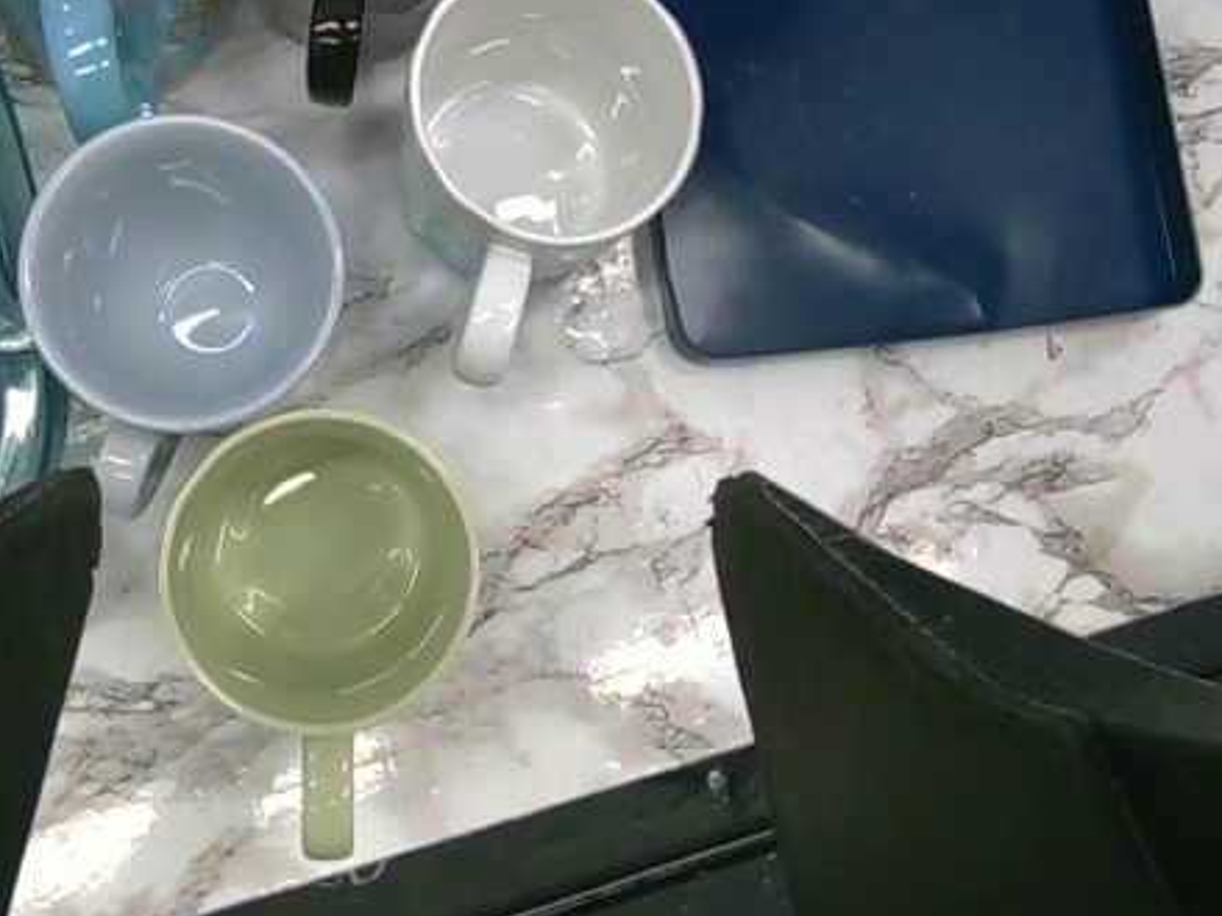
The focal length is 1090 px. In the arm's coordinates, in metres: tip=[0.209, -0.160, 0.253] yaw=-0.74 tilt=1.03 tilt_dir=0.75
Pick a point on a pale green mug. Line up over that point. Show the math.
Pale green mug: at (321, 555)
Spot straight below the gripper: (344, 513)
Error right in the picture ~ -0.007 m
Error up in the picture ~ -0.015 m
Picture right, in the arm's axes = (cos(yaw), sin(yaw)) = (cos(-0.74), sin(-0.74)) = (0.738, -0.674)
Picture up, in the arm's axes = (-sin(yaw), cos(yaw)) = (0.674, 0.738)
Move = error right * picture right + error up * picture up = -0.007 * (0.738, -0.674) + (-0.015) * (0.674, 0.738) = (-0.015, -0.006) m
Goal = tip + move = (0.209, -0.160) + (-0.015, -0.006) = (0.194, -0.166) m
Distance to move = sqrt((-0.015)**2 + (-0.006)**2) = 0.016 m
Lined up to begin with (within 0.02 m)? 0.016 < 0.02, so yes
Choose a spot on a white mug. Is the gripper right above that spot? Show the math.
White mug: at (558, 84)
Spot straight below the gripper: (344, 513)
Error right in the picture ~ 0.076 m
Error up in the picture ~ 0.153 m
Picture right, in the arm's axes = (cos(yaw), sin(yaw)) = (cos(-0.74), sin(-0.74)) = (0.738, -0.674)
Picture up, in the arm's axes = (-sin(yaw), cos(yaw)) = (0.674, 0.738)
Move = error right * picture right + error up * picture up = 0.076 * (0.738, -0.674) + 0.153 * (0.674, 0.738) = (0.159, 0.062) m
Goal = tip + move = (0.209, -0.160) + (0.159, 0.062) = (0.368, -0.098) m
Distance to move = sqrt(0.159**2 + 0.062**2) = 0.171 m
Lined up (within 0.02 m)? 0.171 >= 0.02, so no
